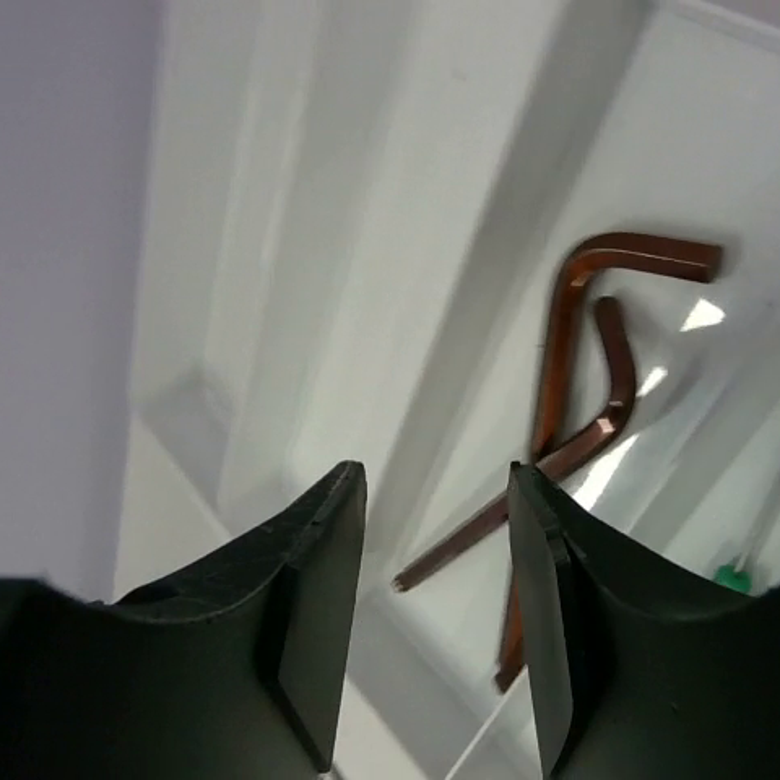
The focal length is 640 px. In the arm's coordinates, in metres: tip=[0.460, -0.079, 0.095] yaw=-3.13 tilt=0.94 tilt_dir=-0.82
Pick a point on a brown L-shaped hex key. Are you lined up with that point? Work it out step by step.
Brown L-shaped hex key: pixel (691, 260)
Where the gripper would land, going straight down: (576, 423)
Gap right in the image ≈ 0.029 m
Gap up in the image ≈ 0.049 m
Image right, in the arm's axes = (cos(yaw), sin(yaw)) = (cos(-3.13), sin(-3.13)) = (-1.000, -0.012)
Image up, in the arm's axes = (-sin(yaw), cos(yaw)) = (0.012, -1.000)
Move = gap right × image right + gap up × image up = 0.029 × (-1.000, -0.012) + 0.049 × (0.012, -1.000) = (-0.028, -0.049) m
Goal = tip + move = (0.460, -0.079) + (-0.028, -0.049) = (0.432, -0.128) m
Length of the move = √((-0.028)² + (-0.049)²) = 0.056 m
Lined up (within 0.02 m)? 0.056 ≥ 0.02, so no
